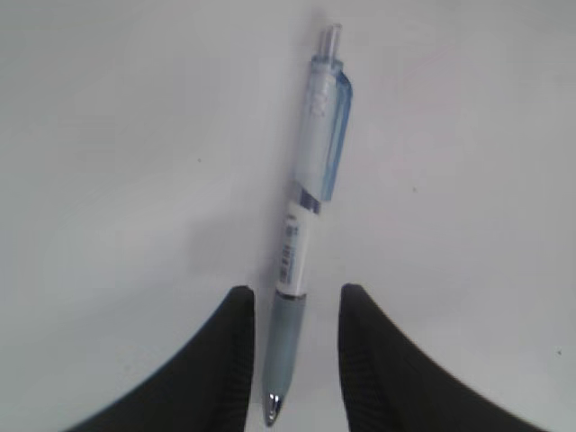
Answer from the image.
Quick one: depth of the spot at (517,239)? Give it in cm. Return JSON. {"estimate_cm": 16.4}
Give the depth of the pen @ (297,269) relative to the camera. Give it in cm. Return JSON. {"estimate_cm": 15.6}
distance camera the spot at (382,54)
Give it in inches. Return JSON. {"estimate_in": 6.0}
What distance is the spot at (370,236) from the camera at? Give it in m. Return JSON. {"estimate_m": 0.163}
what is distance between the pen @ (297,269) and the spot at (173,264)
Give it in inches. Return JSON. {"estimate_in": 1.8}
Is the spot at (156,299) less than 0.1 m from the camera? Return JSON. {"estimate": false}
